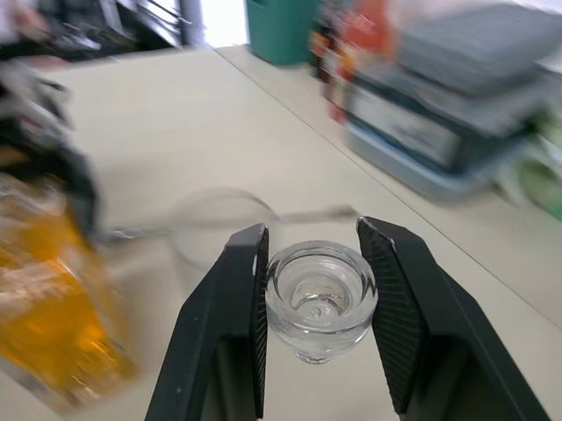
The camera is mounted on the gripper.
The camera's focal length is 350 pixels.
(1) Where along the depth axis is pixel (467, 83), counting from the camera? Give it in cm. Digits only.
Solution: 35.5
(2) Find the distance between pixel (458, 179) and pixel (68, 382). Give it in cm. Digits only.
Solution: 36.5
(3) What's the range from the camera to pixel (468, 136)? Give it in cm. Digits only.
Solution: 32.7
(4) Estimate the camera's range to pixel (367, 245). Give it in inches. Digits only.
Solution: 3.7
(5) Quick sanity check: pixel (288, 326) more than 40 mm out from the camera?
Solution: Yes
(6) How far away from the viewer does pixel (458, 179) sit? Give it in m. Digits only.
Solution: 0.353
